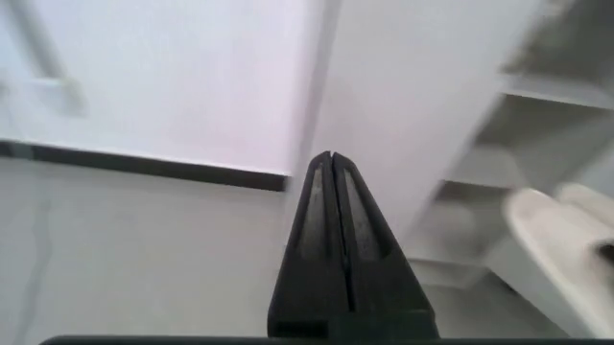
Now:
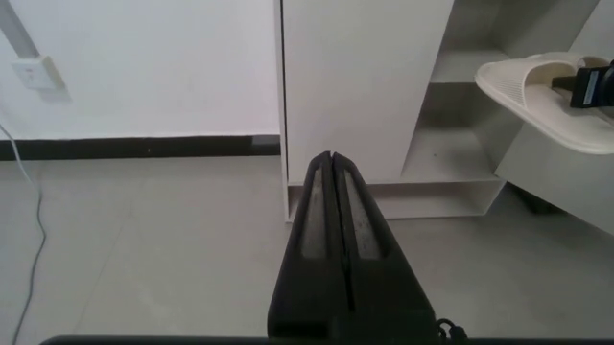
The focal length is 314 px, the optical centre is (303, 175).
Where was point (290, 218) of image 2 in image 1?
hidden
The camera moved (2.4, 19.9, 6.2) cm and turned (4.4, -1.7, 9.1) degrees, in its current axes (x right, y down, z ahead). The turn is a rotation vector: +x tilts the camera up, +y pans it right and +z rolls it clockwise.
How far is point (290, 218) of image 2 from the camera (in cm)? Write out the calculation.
In image 1: hidden, so can't triangulate
Estimated depth ≈ 72.3 cm
